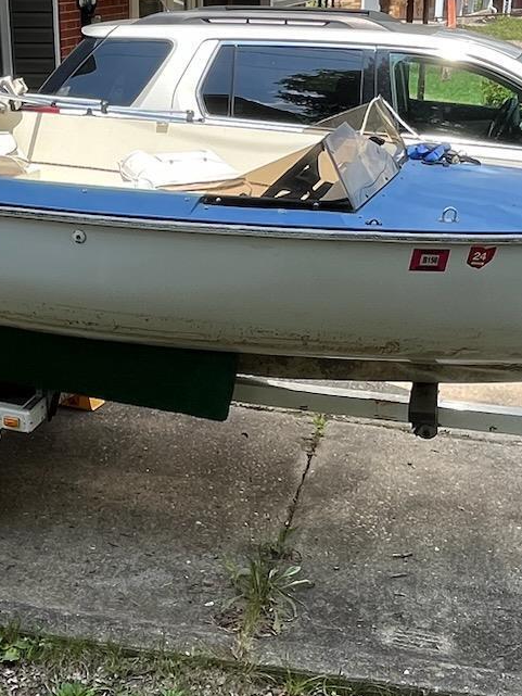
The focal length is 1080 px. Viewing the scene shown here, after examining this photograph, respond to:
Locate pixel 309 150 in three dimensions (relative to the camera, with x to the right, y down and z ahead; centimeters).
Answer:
(16, -69, 380)

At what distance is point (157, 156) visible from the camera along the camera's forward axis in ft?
15.3

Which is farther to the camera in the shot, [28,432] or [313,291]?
[28,432]

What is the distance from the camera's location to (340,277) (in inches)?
138

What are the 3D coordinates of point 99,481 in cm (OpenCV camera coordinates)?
(-73, 60, 483)

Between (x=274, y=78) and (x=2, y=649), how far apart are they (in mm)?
3387

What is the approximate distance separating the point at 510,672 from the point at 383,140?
6.61 feet

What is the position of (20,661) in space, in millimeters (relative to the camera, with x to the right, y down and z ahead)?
(-797, 1036, 3542)

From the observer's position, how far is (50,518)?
4.49 metres

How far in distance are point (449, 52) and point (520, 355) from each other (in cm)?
249

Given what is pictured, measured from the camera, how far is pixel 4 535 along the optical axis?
4330 mm

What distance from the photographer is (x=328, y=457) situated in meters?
5.14

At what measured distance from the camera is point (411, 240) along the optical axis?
3.42 meters

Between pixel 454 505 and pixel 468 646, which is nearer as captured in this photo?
pixel 468 646

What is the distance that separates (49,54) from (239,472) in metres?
7.18

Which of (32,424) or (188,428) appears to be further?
(188,428)

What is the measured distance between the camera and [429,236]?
11.2 feet

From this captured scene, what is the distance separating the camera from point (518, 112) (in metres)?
5.76

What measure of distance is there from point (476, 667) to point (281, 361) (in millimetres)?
1247

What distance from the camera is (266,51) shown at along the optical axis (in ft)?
18.9

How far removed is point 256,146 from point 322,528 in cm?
186
